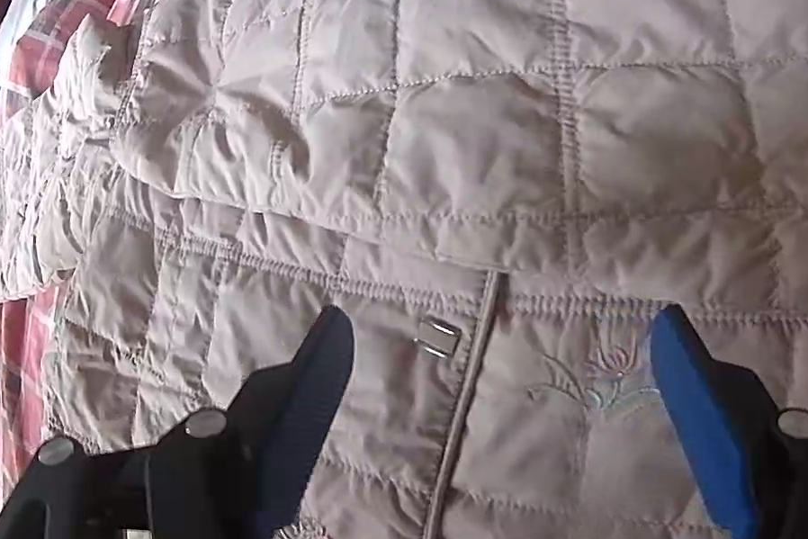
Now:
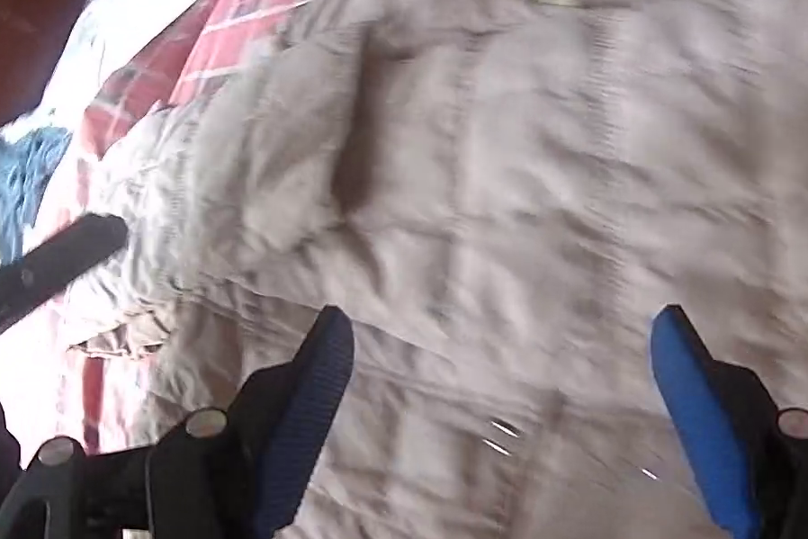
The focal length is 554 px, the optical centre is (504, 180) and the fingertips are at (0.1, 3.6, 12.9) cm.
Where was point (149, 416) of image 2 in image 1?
[60, 344]
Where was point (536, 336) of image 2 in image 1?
[480, 210]
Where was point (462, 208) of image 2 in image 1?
[397, 77]
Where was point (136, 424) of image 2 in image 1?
[47, 356]
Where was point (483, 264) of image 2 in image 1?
[421, 133]
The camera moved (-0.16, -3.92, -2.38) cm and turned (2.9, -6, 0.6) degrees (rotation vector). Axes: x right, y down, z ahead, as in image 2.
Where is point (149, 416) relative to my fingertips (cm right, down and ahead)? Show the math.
Same point in image 1: (60, 344)
Lens distortion: too large to triangulate
Estimated depth ≈ 24.4 cm
Right of the camera ≈ -20.0 cm
Down from the camera ≈ 13.3 cm
Offset = (right, down, depth) - fingertips = (-20.0, 13.3, 24.4) - (0.1, 3.6, 12.9) = (-20.1, 9.7, 11.5) cm
Between the fingers? no
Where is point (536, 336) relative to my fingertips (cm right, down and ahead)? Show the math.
Same point in image 1: (480, 210)
Lens distortion: small
With the camera's turn undone = (480, 210) rotated by (-2.9, 6, -0.6) degrees = (539, 238)
Parallax in y = 238 - 336 = -98 px
Pixels from centre = 238 - 180 = 58 px
Depth = (focal length * move down - pixels from centre * move ahead) / parallax = (554 * (-3.92) - 58 * (-2.38)) / (-98) = (-2171.68 - (-138.04)) / (-98) = -2033.64 / (-98) = 20.8 cm
Right of the camera ≈ 1.3 cm
Down from the camera ≈ 6.0 cm
Offset = (right, down, depth) - fingertips = (1.3, 6.0, 20.8) - (0.1, 3.6, 12.9) = (1.2, 2.4, 7.9) cm
Between the fingers? no
